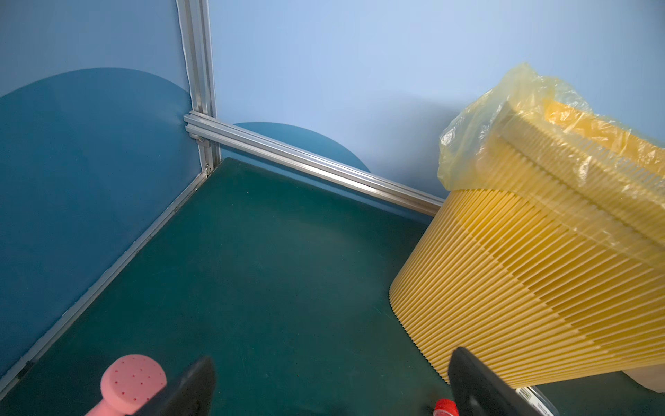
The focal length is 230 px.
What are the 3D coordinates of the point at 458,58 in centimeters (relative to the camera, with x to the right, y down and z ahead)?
(19.5, -23.7, 34.8)

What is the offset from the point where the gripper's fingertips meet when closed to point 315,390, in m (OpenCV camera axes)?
(-0.015, 0.137, 0.198)

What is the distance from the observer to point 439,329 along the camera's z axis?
31.6 centimetres

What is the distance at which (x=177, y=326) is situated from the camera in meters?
0.295

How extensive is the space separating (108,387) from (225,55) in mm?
448

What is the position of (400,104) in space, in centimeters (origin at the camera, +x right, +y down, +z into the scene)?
(12.5, -19.9, 40.2)

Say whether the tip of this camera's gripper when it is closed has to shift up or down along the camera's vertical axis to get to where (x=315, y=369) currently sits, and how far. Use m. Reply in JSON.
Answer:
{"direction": "down", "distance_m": 0.121}

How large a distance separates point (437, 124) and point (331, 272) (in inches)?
12.08

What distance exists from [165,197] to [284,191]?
218 mm

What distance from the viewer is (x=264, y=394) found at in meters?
0.276

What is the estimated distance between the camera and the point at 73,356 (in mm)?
251

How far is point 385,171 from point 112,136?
440 mm

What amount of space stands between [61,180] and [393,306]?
1.496ft

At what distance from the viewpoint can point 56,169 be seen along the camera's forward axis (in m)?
0.249

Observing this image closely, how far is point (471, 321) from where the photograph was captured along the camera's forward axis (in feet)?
0.895

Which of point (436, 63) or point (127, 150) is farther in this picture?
point (436, 63)

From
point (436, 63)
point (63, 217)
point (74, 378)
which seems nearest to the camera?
point (74, 378)

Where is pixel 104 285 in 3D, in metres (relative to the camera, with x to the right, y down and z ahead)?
(-0.293, 0.069, 0.305)

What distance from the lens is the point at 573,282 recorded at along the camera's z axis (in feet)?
0.622

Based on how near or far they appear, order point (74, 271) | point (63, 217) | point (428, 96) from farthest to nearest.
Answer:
point (428, 96)
point (74, 271)
point (63, 217)

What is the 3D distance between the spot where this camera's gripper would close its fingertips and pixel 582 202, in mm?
209

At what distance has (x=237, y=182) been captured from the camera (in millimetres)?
482

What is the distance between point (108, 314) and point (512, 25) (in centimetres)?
62.6

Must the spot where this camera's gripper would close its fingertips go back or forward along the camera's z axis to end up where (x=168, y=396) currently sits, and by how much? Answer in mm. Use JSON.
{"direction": "back", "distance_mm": 23}

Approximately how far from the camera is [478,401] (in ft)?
0.240

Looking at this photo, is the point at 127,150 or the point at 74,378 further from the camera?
the point at 127,150

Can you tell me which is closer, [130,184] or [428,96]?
[130,184]
